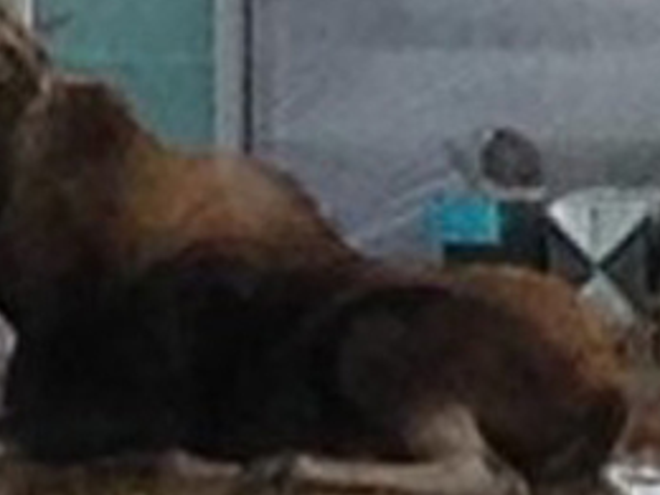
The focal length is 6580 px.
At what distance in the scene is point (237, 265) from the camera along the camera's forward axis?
1705 cm

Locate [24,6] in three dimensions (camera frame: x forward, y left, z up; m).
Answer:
(29.38, 1.37, 1.08)

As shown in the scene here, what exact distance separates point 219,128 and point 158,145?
37.7ft

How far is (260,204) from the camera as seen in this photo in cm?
1745

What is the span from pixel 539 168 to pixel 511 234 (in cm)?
52

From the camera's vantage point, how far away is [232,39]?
2927cm

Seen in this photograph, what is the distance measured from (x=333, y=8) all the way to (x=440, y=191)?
3.15 ft

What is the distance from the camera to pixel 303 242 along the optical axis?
677 inches

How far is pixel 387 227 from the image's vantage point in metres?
29.1

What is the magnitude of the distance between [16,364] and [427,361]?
1.53 meters

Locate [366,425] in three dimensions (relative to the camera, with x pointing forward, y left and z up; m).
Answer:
(16.43, -0.09, -0.44)

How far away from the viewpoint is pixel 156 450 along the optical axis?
16.9 m

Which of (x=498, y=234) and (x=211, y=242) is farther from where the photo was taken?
(x=498, y=234)

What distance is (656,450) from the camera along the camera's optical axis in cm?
2068

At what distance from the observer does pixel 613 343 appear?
1771cm

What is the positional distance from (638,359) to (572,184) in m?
3.19

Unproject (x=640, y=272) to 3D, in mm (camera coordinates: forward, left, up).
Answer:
(28306, -1337, -109)

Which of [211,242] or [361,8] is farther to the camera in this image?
[361,8]

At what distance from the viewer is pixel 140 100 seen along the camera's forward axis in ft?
96.3

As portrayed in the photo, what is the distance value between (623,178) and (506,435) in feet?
41.0
